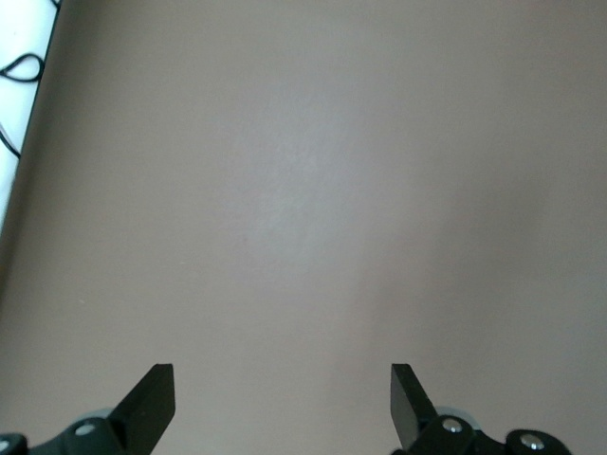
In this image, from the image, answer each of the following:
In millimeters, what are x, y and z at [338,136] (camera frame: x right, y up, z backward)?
(42, 127, -491)

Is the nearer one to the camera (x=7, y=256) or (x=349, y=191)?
(x=349, y=191)

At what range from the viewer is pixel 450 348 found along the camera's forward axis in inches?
19.07

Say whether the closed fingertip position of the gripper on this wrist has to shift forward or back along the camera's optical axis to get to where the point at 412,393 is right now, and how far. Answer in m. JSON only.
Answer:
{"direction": "back", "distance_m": 0.042}

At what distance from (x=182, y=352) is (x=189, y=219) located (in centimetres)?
19.1

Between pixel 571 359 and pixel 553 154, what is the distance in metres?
0.264

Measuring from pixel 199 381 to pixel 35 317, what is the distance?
271mm

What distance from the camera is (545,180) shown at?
46.3cm

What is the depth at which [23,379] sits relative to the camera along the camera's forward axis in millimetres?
556

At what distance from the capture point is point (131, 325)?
1.750 feet

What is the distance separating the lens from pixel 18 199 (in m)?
0.534

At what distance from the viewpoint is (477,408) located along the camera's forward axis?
483 mm

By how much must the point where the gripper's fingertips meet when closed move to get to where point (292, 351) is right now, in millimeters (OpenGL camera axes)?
(-9, -103, -344)

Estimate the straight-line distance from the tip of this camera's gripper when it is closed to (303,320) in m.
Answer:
0.346

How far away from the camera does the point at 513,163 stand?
0.467 metres

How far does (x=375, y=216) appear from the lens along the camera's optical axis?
489mm

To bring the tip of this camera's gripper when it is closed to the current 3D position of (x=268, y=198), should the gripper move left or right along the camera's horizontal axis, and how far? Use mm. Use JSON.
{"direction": "left", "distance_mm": 41}

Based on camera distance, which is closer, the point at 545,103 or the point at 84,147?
the point at 545,103

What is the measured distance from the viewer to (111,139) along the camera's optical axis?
527 millimetres

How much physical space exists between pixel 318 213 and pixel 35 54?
0.440m

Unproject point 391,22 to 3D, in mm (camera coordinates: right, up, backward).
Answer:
(111, 275, -478)

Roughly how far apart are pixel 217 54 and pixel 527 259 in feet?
1.627

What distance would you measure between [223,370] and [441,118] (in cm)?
45.5

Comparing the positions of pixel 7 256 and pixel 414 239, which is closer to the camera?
pixel 414 239

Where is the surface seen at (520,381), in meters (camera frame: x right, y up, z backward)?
(0.279, -0.196, -0.476)
